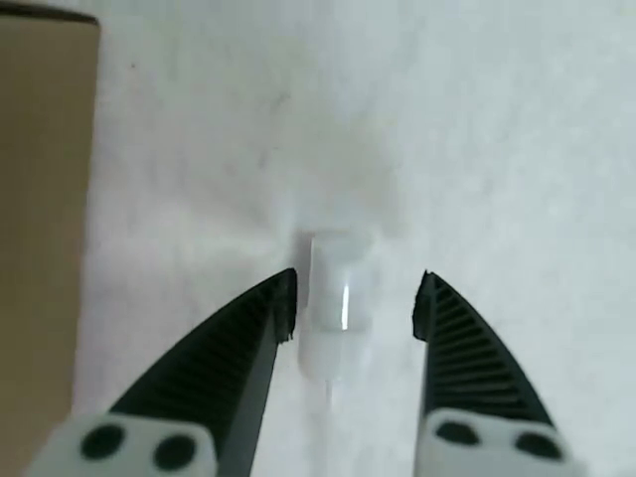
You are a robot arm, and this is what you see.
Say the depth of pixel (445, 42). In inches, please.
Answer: 5.3in
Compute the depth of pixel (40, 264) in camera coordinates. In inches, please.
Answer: 4.8in
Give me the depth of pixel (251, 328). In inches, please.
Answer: 4.4in
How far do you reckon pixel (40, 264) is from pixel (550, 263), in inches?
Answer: 6.2in
